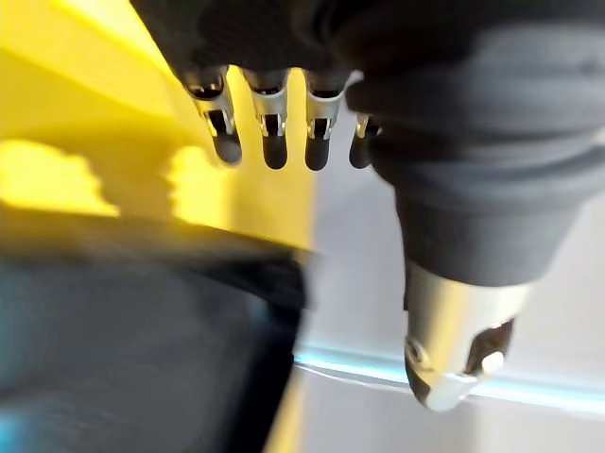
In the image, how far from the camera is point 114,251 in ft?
0.41

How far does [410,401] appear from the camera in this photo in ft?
1.68

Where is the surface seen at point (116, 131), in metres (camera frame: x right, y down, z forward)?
(-0.094, -0.050, 0.140)

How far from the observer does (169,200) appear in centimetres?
14.6

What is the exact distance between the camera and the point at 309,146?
14.4 cm

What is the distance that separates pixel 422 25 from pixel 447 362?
0.222 feet

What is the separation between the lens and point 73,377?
113mm

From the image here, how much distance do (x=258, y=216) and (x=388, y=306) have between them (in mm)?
445

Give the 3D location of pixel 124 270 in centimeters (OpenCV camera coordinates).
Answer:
(-8.3, 1.6, 12.8)

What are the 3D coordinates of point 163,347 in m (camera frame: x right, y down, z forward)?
(-0.051, 0.040, 0.100)

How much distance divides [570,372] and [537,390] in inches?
2.32

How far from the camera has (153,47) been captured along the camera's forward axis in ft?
0.49

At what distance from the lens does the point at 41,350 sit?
0.346 ft

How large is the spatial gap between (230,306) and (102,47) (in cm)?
13.2

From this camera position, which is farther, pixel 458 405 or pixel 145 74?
pixel 458 405

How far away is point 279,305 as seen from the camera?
149 mm

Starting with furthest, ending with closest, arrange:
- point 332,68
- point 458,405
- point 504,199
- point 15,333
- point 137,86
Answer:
1. point 458,405
2. point 137,86
3. point 15,333
4. point 332,68
5. point 504,199

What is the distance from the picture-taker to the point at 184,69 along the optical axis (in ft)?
0.24

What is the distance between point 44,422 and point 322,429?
545 millimetres

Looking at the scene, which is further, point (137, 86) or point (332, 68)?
point (137, 86)

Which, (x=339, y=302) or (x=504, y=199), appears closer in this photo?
(x=504, y=199)

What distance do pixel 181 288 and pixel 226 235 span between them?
0.03 metres

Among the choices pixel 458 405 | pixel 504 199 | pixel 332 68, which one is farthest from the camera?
pixel 458 405
